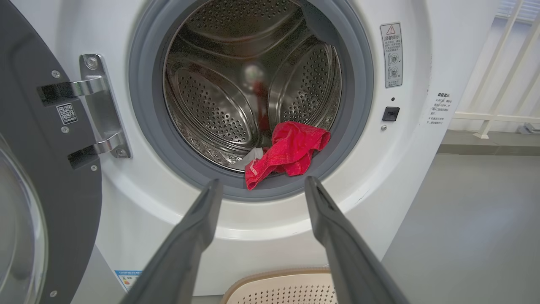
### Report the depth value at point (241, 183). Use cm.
36.3 centimeters.

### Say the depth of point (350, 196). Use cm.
35.9 centimeters.

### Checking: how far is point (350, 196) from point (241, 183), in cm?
19.2 centimeters.

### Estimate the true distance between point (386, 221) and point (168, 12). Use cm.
46.2 centimeters.

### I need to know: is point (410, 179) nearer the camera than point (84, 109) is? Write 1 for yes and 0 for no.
0

